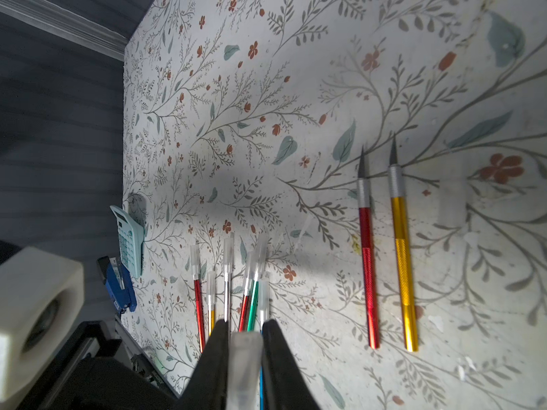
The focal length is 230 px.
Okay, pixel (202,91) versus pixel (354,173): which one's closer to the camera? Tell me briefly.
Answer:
Pixel (354,173).
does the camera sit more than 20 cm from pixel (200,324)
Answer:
Yes
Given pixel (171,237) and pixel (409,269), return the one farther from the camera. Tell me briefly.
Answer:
pixel (171,237)
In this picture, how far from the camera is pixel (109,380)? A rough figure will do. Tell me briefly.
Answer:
I'd say 11 cm.
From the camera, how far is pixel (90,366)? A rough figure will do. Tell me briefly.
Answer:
Pixel (90,366) sits about 11 cm away.
